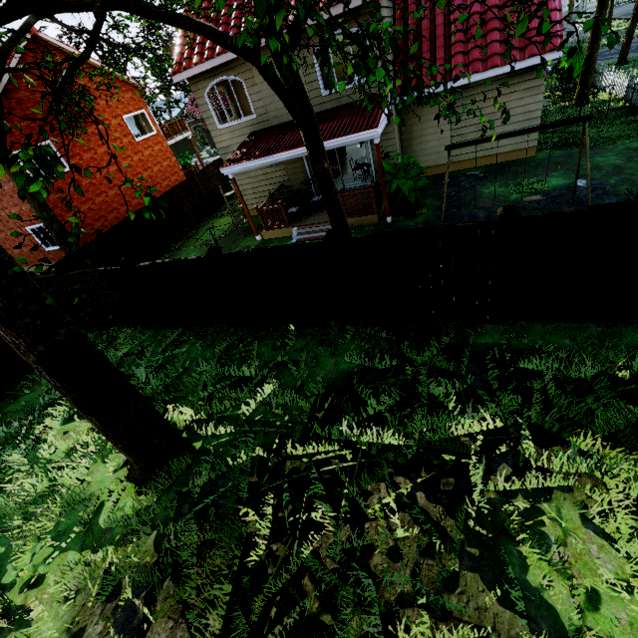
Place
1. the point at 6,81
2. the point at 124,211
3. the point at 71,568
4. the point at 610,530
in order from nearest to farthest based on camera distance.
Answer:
the point at 610,530
the point at 71,568
the point at 6,81
the point at 124,211

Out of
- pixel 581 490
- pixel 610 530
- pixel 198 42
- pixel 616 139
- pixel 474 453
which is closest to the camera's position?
pixel 610 530

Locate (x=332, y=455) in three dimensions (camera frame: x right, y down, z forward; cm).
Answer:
(23, 237, 555)

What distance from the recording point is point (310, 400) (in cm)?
654

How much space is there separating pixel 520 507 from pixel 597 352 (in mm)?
3283

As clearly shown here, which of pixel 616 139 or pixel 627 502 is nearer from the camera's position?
pixel 627 502

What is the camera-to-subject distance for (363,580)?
160 inches

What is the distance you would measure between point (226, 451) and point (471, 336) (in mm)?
5449

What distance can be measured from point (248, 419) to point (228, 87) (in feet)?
53.4

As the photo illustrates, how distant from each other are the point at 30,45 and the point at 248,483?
22100 millimetres

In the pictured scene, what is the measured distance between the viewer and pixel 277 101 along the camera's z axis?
12.8 metres

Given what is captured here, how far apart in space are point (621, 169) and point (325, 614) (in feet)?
44.7

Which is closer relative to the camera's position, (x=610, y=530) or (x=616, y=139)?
(x=610, y=530)

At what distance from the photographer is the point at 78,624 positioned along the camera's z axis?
4703 mm

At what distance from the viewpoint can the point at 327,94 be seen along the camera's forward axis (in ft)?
39.8

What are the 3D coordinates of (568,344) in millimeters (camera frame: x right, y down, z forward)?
(4572, 465, 5840)

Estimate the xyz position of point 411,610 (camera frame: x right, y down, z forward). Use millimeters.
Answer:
(1103, 3487, 3814)

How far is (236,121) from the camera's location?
13742mm

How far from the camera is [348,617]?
12.7 feet

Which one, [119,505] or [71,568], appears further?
[119,505]

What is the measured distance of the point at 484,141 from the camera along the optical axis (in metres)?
8.16

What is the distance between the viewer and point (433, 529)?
4.35m

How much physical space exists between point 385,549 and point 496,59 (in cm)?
1435
